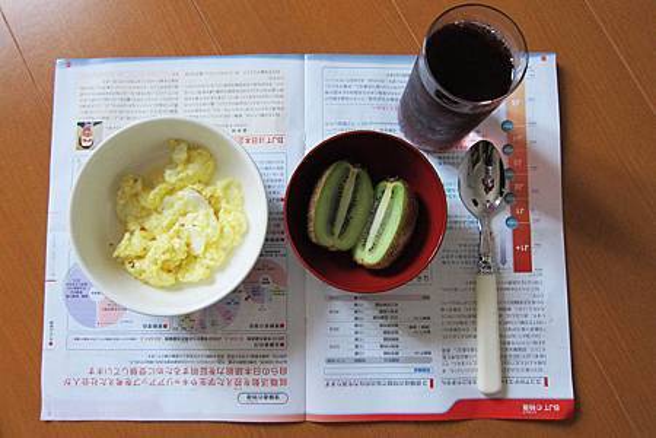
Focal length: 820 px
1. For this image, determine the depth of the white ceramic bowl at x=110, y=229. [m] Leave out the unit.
0.638
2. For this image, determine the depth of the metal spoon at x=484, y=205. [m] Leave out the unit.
0.651
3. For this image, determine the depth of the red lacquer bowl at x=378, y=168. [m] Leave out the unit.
0.645
